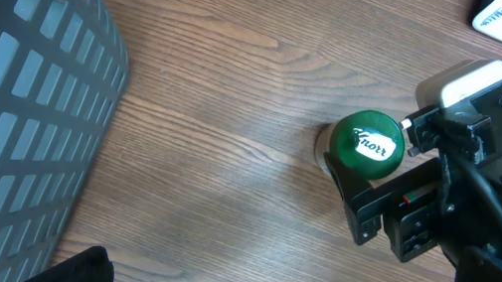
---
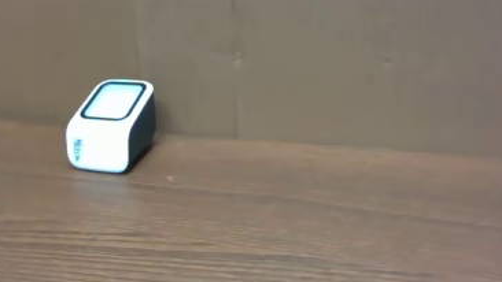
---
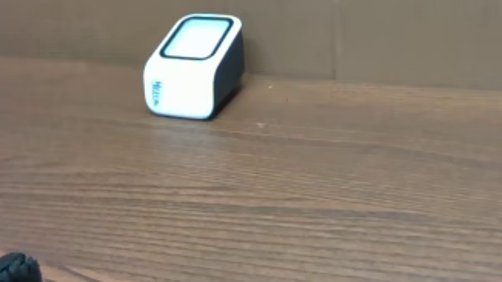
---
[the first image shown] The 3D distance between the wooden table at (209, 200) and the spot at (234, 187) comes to 1.2 in.
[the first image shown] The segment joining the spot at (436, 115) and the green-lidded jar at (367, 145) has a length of 4.8 in.
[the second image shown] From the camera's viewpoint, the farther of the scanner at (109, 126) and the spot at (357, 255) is the scanner at (109, 126).
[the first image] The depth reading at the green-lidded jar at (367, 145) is 11.3 in.
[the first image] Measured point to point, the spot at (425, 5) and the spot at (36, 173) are 17.8 in apart.
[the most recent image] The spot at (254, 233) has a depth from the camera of 15.6 in.
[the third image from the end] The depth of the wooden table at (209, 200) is 14.3 in.
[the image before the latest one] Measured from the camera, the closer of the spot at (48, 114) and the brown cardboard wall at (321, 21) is the brown cardboard wall at (321, 21).
